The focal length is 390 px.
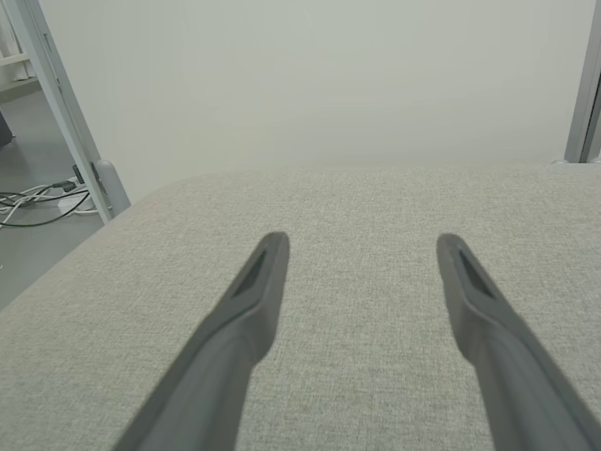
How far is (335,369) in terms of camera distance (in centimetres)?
21.2

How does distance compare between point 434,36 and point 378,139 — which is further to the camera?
point 378,139

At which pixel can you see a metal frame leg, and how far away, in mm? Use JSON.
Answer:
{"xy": [59, 88], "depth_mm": 931}

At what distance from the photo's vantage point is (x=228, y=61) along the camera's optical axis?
2.461 ft

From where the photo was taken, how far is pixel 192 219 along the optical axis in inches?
15.76

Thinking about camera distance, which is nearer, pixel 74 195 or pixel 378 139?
pixel 378 139

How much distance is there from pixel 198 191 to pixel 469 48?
48.7 cm

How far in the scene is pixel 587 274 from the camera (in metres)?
0.227

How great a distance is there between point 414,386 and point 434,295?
0.068 metres

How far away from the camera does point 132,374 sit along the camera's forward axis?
0.799 feet

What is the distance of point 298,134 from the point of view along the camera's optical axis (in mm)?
786

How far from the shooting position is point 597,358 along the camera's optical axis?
180mm

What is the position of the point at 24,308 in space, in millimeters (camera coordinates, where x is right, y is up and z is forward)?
(-212, -64, 339)

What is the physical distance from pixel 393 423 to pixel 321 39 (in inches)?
25.45

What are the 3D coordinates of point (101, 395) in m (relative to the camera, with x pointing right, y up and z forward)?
(-0.109, -0.094, 0.237)

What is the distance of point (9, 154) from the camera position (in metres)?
2.018

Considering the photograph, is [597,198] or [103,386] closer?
[103,386]

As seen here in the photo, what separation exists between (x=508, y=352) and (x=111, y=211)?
1.168 metres
